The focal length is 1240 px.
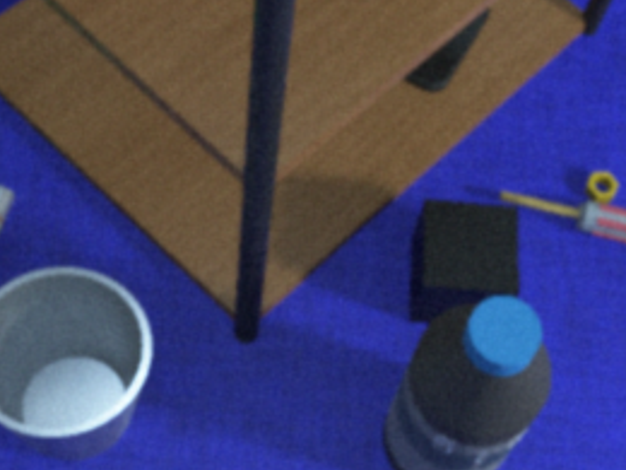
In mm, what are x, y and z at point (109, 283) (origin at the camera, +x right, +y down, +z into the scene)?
(-91, 22, 566)

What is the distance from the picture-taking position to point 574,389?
64.5 centimetres

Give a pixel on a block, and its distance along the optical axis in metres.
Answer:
(461, 256), 0.620 metres

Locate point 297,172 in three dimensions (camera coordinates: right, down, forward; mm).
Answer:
(-8, -34, 678)

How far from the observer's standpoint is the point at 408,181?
0.682 m

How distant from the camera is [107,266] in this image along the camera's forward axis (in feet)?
2.152

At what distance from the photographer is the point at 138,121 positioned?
684 mm

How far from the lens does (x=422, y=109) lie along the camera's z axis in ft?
2.306

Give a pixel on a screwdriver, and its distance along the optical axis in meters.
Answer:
(617, 222), 0.672 meters

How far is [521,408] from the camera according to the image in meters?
0.518

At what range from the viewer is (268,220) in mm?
521

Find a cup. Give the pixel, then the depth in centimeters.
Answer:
(58, 360), 62.7 centimeters

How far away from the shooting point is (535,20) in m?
0.738
